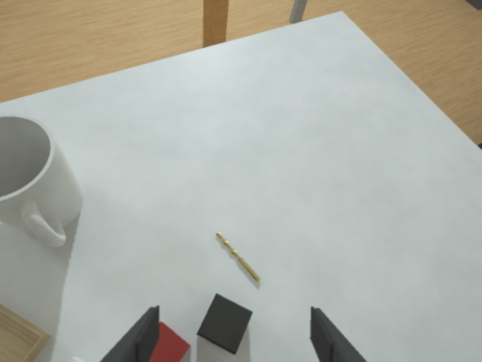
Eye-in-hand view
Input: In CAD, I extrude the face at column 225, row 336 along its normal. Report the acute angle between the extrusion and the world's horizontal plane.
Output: 90°
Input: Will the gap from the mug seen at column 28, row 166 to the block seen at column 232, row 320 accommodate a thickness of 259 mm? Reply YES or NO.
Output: NO
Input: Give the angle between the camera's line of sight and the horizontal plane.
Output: 61°
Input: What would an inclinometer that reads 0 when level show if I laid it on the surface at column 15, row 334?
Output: 0°
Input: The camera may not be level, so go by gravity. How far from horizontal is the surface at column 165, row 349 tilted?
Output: 0°
